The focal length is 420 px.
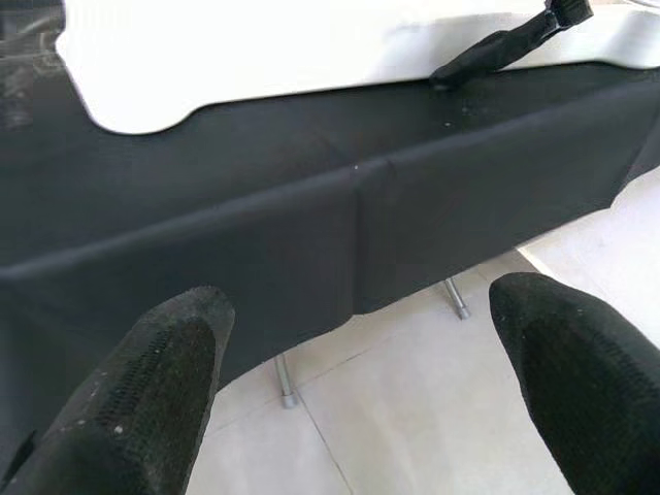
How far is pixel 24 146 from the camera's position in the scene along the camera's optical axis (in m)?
0.279

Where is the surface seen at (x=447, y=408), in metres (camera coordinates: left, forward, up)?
(-0.245, 0.911, -0.352)

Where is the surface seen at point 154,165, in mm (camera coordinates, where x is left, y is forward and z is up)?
(114, 267, 52)

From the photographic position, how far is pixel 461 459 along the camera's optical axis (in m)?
0.849

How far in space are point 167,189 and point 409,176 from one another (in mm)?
158

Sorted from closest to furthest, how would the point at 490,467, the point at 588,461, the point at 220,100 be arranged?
the point at 588,461 → the point at 220,100 → the point at 490,467

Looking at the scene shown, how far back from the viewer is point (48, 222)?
235mm

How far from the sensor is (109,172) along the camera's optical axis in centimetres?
26.1

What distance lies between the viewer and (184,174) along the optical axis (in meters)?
0.263

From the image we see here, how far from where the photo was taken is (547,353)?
0.260 feet

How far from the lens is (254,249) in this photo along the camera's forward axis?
0.832 ft

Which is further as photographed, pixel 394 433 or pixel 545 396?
pixel 394 433

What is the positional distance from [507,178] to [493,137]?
0.135 feet

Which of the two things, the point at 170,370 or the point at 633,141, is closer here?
the point at 170,370

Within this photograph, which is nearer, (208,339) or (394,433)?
(208,339)

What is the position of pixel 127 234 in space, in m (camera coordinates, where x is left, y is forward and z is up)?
(0.114, 0.231, 0.007)

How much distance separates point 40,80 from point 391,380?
32.77 inches

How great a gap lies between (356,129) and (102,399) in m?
0.269

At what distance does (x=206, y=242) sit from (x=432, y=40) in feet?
0.822

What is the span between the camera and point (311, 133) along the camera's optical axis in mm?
298

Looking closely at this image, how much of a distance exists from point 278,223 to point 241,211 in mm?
23

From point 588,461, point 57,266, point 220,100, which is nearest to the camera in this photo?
point 588,461

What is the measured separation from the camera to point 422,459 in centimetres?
84.7
